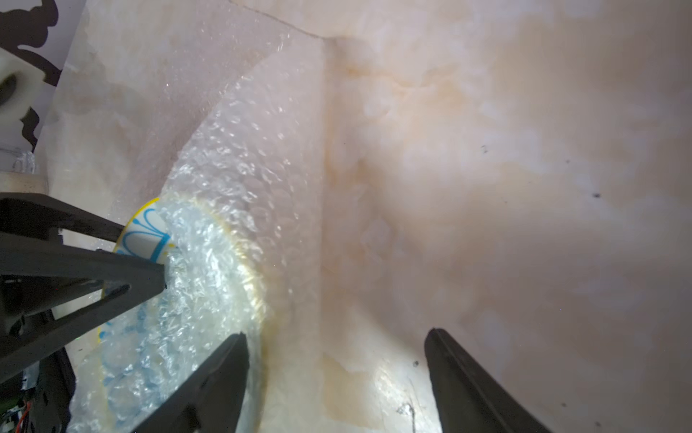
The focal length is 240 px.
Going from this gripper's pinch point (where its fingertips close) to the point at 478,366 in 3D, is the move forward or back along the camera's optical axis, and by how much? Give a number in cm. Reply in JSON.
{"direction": "back", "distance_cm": 2.3}

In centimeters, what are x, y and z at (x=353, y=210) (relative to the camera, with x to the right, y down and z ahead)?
(0.9, 0.0, 13.8)

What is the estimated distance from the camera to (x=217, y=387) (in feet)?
0.24

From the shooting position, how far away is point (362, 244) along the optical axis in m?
0.13

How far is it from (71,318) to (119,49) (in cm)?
31.8

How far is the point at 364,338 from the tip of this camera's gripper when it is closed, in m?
0.04

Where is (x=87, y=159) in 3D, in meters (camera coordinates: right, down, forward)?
(-0.307, -0.058, 0.296)

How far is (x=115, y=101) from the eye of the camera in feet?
0.92

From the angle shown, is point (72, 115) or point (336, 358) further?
point (72, 115)

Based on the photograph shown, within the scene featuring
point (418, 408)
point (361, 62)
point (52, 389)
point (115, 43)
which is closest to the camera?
point (418, 408)

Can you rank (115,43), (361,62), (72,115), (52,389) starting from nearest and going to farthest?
1. (361,62)
2. (52,389)
3. (115,43)
4. (72,115)

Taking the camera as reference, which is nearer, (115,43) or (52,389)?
(52,389)

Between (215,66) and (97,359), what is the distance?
0.679 feet

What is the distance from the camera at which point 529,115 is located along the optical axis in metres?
0.11

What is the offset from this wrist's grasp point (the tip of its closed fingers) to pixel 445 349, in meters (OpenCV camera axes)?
(0.035, -0.007, -0.014)

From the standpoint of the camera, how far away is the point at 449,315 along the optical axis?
0.369 feet

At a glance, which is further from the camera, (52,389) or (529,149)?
(52,389)

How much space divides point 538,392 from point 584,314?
0.03 meters

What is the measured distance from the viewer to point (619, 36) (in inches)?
3.85

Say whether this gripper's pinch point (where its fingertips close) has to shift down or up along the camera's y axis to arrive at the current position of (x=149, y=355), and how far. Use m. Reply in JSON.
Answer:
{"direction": "down", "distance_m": 0.021}

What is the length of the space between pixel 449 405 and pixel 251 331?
0.08 m

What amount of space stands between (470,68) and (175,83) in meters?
0.25

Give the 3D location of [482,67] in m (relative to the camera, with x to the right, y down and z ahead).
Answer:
(0.070, -0.065, 0.118)

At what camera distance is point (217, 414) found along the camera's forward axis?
7.6 cm

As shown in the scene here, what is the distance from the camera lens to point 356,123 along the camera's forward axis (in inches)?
5.65

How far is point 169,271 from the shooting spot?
0.14 meters

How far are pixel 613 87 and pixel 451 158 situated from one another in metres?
0.06
